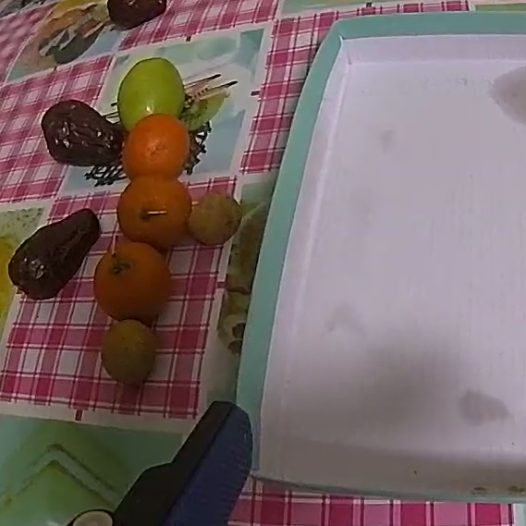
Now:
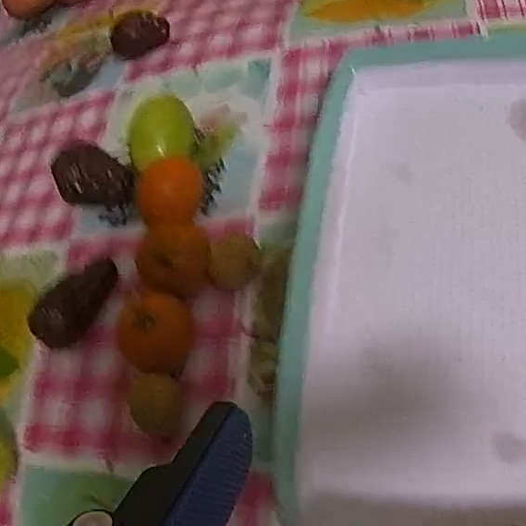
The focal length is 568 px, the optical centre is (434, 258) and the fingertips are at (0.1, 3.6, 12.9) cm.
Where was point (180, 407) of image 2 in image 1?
[153, 357]
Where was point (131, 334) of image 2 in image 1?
[108, 283]
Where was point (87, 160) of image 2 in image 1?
[77, 117]
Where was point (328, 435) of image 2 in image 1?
[294, 390]
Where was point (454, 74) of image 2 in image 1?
[440, 47]
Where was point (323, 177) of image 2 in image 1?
[305, 142]
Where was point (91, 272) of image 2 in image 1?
[75, 226]
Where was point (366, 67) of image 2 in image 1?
[354, 37]
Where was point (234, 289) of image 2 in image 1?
[213, 245]
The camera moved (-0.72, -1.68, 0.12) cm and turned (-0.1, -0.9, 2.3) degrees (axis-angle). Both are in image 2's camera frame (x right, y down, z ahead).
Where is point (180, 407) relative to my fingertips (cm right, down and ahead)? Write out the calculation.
Match in image 1: (153, 357)
Lens distortion: too large to triangulate
Depth ≈ 20.9 cm
Right of the camera ≈ -10.4 cm
Down from the camera ≈ 6.1 cm
Offset = (right, down, depth) - fingertips = (-10.4, 6.1, 20.9) - (0.1, 3.6, 12.9) = (-10.5, 2.5, 8.0) cm
Would closing now pinch that exact spot? no
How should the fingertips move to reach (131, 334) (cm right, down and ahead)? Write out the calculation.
Match in image 1: (108, 283)
Lens distortion: too large to triangulate
Depth ≈ 20.9 cm
Right of the camera ≈ -12.5 cm
Down from the camera ≈ 3.1 cm
Offset = (right, down, depth) - fingertips = (-12.5, 3.1, 20.9) - (0.1, 3.6, 12.9) = (-12.6, -0.5, 8.0) cm
Would closing now pinch that exact spot? no
